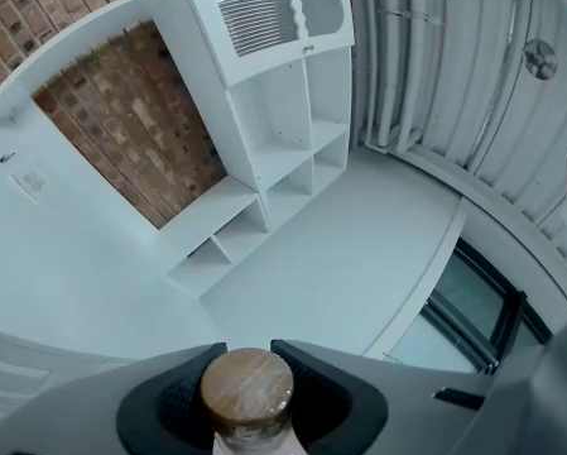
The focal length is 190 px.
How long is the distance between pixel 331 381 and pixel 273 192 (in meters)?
1.110

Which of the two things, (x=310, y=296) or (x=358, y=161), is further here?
(x=358, y=161)

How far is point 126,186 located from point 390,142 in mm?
1902

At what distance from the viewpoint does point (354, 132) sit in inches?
67.86

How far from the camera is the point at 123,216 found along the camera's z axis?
0.566m

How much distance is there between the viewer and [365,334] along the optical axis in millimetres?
942

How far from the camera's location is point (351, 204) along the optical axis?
1462 millimetres

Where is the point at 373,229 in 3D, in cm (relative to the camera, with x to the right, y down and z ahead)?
(62.6, 0.4, 132.0)

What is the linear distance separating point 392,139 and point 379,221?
77.1 centimetres

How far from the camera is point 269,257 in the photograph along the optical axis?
1.267 meters

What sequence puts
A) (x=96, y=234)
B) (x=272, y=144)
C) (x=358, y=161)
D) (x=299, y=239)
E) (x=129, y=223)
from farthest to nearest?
(x=358, y=161), (x=299, y=239), (x=272, y=144), (x=129, y=223), (x=96, y=234)

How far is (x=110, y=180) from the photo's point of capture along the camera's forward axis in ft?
1.791

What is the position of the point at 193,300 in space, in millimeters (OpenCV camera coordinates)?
(-395, 323, 744)

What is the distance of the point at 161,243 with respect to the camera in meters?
0.688

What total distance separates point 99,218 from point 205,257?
0.579 m

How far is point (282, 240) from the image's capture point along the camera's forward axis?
133.3 cm

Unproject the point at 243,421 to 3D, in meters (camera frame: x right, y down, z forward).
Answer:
(-0.013, 0.081, 0.055)

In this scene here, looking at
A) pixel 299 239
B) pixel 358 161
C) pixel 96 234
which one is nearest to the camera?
pixel 96 234

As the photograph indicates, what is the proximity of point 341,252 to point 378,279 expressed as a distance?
0.931 ft

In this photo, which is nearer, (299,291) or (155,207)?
(155,207)

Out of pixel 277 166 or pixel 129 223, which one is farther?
pixel 277 166

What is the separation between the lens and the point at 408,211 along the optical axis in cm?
139.6

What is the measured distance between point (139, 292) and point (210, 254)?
0.578 m
